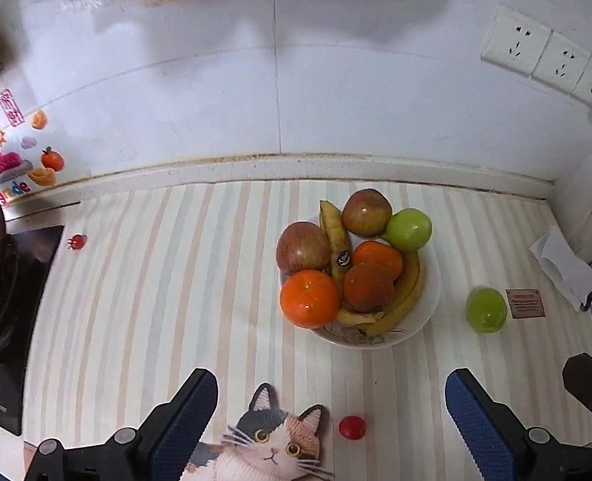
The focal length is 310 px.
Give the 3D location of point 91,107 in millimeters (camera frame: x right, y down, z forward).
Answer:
(-321, -219, 372)

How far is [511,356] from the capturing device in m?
0.33

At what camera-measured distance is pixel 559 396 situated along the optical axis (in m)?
0.28

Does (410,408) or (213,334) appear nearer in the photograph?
(410,408)

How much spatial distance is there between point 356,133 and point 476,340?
34.6 centimetres

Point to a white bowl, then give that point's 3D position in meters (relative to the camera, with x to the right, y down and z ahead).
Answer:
[428, 295], at (0.168, 0.067, 0.360)

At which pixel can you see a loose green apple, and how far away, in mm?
(486, 310), 326 mm

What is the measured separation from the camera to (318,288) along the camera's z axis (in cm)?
31.2

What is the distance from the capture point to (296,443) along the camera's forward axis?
0.950ft

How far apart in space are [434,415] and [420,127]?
1.334 ft

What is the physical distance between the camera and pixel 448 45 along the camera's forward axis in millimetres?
301

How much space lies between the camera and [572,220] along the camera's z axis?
1.427ft

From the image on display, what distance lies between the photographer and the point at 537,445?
0.156 feet

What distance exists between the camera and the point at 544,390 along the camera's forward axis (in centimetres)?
29.1

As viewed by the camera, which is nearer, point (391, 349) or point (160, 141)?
point (391, 349)

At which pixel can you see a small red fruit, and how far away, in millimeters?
(352,427), 280 millimeters

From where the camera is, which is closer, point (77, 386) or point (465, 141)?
point (77, 386)

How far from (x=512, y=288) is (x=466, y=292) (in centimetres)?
8.9

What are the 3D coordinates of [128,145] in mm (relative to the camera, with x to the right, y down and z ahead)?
(-284, -168, 450)

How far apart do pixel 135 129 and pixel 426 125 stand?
0.45m
